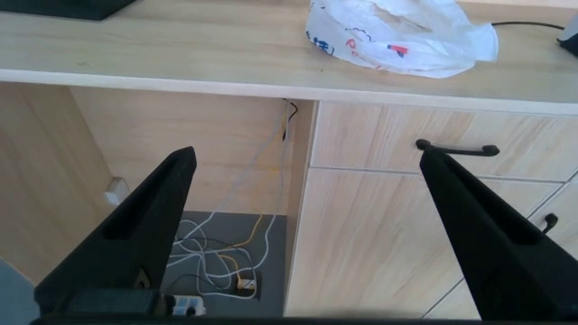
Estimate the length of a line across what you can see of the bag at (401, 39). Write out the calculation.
True span ≈ 24.7 cm
Endpoints: (309, 39), (498, 39)
Span in pixels = 498 - 309 = 189 px
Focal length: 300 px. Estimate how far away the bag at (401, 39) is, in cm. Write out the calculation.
Distance from the camera = focal length · true span / span in pixels = 300 · 24.7 / 189 = 39.2 cm
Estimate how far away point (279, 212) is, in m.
1.300
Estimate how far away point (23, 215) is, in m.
0.800
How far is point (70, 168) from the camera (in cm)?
94.1
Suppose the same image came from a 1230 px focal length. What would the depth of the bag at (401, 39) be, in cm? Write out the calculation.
Distance from the camera = focal length · true span / span in pixels = 1230 · 24.7 / 189 = 160.7 cm
